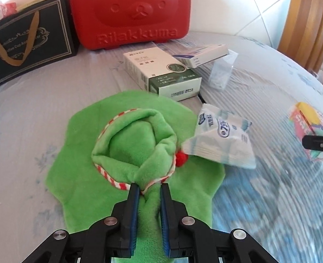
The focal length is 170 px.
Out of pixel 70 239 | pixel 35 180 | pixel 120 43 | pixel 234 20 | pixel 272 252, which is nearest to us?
pixel 70 239

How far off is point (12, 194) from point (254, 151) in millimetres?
321

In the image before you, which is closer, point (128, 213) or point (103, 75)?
point (128, 213)

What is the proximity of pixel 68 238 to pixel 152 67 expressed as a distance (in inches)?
9.70

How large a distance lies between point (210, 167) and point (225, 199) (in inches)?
1.73

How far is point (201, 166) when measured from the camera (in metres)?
0.151

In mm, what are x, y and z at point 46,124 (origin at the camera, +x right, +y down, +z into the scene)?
(-174, -14, 213)

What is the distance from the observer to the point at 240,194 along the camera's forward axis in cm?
16.2

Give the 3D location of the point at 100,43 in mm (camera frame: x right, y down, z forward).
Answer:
(-143, -216, 349)

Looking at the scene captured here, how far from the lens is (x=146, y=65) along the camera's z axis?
0.845ft

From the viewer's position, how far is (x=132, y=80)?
290mm

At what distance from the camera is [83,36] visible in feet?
1.051

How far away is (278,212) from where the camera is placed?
14.5cm

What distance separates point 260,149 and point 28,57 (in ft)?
1.780

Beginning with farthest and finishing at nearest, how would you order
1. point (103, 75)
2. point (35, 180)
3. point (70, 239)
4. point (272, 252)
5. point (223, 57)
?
1. point (103, 75)
2. point (223, 57)
3. point (35, 180)
4. point (272, 252)
5. point (70, 239)

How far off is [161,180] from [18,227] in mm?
175

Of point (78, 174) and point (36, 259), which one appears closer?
point (36, 259)

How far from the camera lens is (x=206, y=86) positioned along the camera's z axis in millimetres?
288

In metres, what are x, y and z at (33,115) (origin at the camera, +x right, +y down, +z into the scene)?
(-0.217, -0.032, 0.226)

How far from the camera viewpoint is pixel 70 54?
0.367m

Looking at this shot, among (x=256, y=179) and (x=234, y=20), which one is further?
(x=234, y=20)

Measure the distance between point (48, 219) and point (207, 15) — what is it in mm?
718

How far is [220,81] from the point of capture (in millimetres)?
277
